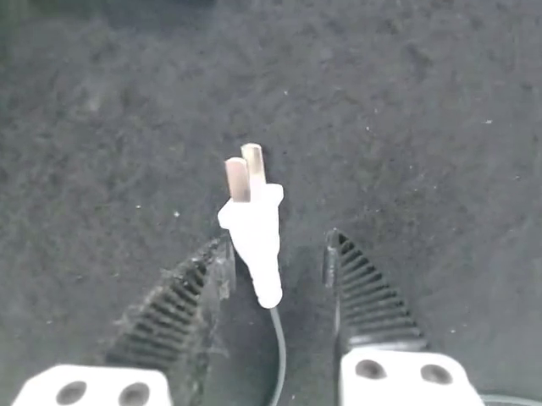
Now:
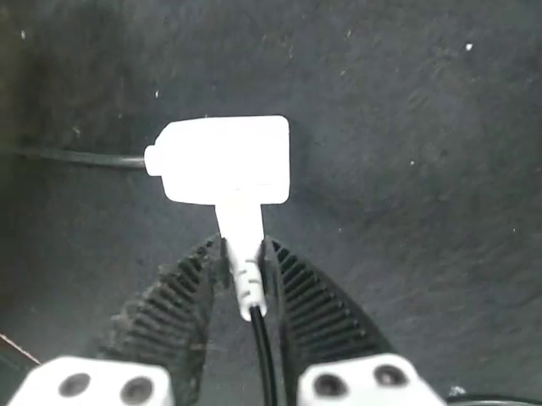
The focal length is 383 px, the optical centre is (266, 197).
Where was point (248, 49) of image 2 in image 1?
out of view
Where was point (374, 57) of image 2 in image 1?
out of view
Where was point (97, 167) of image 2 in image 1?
out of view
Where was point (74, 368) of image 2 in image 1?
on the gripper
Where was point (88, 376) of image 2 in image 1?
on the gripper
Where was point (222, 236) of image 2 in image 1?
moved
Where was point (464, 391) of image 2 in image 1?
hidden
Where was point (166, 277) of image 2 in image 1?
on the gripper
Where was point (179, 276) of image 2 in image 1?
on the gripper
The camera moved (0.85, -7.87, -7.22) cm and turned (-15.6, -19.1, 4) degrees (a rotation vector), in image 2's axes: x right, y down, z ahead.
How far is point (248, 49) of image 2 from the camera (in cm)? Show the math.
Match in image 1: out of view, so can't triangulate
Estimated depth ≈ 13.3 cm
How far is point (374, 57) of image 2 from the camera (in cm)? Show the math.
Match in image 1: out of view, so can't triangulate
Estimated depth ≈ 13.2 cm
